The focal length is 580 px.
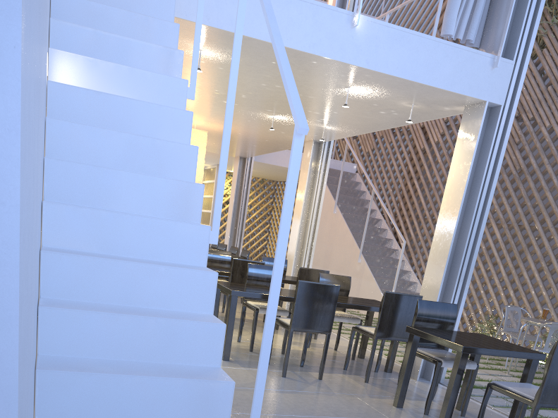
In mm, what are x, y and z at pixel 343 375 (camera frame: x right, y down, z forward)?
(313, 739, 2671)

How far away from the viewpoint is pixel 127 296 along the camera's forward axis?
1236 mm

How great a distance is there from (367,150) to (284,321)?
4483mm

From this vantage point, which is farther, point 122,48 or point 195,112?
point 195,112

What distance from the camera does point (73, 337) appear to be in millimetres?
1091

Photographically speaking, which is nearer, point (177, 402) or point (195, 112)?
point (177, 402)

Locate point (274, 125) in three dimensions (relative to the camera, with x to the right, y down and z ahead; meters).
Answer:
(-0.04, -0.50, 4.25)

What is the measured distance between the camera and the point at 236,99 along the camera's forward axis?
11.9 feet

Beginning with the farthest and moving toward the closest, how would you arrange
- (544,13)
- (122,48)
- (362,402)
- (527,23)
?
(544,13)
(527,23)
(362,402)
(122,48)

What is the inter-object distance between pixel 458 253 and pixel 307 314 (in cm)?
85

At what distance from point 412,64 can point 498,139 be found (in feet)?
1.72

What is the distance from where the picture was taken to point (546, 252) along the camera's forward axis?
4579mm

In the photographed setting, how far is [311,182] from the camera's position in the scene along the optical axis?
15.3ft

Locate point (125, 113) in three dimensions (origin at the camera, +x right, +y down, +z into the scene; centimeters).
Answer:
(-40, -23, 168)

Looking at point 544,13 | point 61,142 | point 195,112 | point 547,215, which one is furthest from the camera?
point 544,13

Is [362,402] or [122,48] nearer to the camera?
[122,48]

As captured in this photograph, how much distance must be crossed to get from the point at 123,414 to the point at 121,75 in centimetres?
104

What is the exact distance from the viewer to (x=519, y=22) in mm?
2909

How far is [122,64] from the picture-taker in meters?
1.78

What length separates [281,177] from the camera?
312 inches

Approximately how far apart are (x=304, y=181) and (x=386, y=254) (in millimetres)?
1651

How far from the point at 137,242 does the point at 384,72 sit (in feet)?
5.28

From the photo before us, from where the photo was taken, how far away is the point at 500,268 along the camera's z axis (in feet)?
15.9
